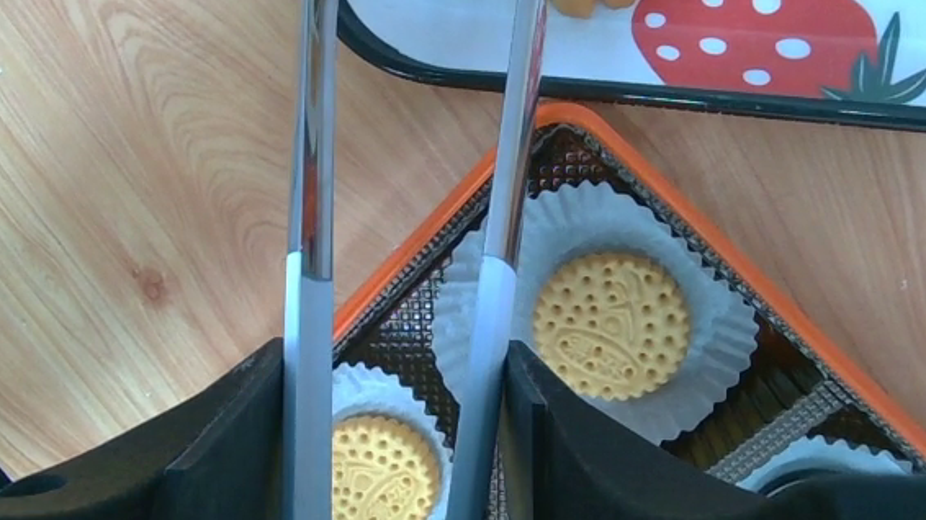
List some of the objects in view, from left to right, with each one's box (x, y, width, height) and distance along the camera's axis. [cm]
- white paper cupcake liner: [432, 183, 325, 260]; 21.3 cm
- white paper cupcake liner: [738, 437, 173, 55]; 21.4 cm

